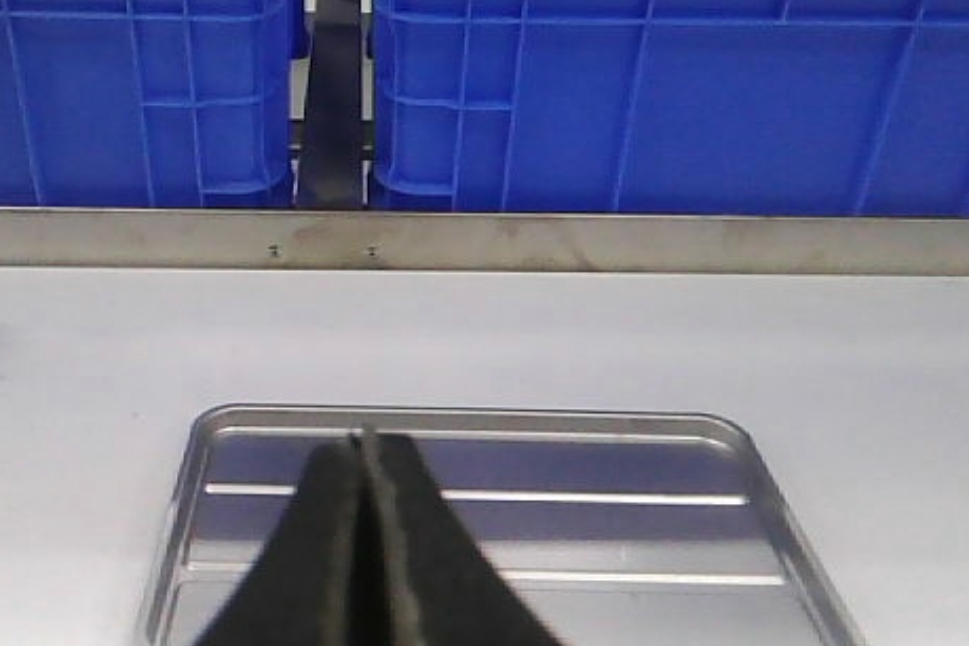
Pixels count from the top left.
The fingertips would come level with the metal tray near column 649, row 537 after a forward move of 0.234 m.
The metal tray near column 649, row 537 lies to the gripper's right.
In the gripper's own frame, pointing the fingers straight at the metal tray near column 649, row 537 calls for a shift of 0.111 m to the right and 0.176 m down.
